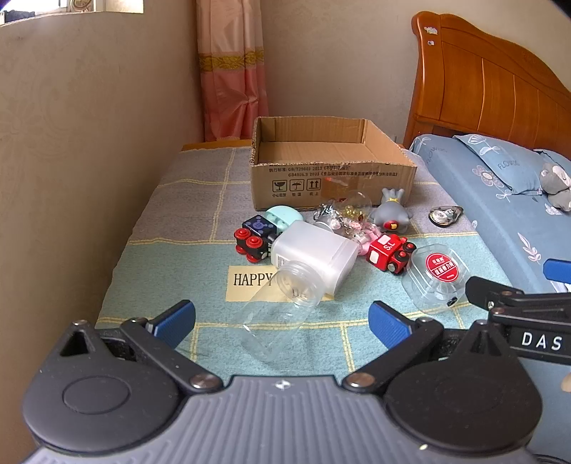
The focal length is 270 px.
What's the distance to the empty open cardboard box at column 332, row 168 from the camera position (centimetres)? The empty open cardboard box at column 332, row 168 sits about 35 cm away.
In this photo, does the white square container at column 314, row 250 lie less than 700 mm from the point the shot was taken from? Yes
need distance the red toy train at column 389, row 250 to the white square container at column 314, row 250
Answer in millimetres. About 96 mm.
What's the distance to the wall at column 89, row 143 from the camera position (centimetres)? About 32 cm from the camera.
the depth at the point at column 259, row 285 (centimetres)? About 30 cm.
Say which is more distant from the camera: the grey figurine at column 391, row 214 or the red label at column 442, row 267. Farther: the grey figurine
